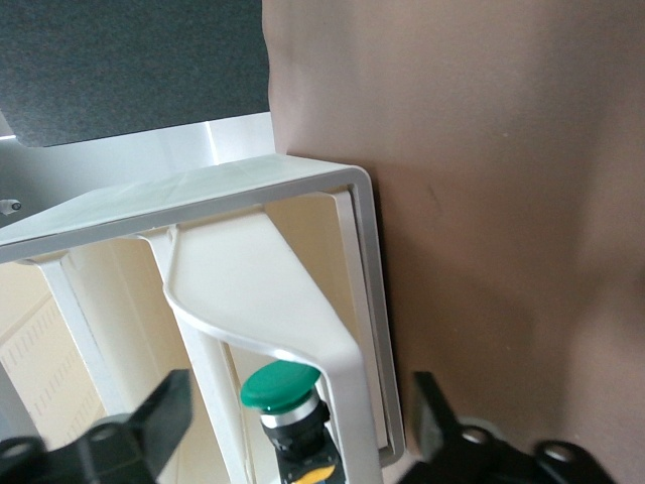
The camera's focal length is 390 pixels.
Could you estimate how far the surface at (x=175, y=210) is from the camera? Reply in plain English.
The surface at (x=175, y=210) sits about 25.2 centimetres away.
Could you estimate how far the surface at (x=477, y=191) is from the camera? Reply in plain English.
The surface at (x=477, y=191) sits about 17.9 centimetres away.
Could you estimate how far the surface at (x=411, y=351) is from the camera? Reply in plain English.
The surface at (x=411, y=351) sits about 30.0 centimetres away.
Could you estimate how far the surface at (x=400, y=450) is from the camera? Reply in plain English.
The surface at (x=400, y=450) sits about 36.5 centimetres away.
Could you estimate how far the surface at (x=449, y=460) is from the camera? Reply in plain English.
The surface at (x=449, y=460) sits about 9.1 centimetres away.
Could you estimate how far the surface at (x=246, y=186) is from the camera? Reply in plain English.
The surface at (x=246, y=186) sits about 27.2 centimetres away.
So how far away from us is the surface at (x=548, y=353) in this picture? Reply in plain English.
Estimated at 15.7 centimetres.
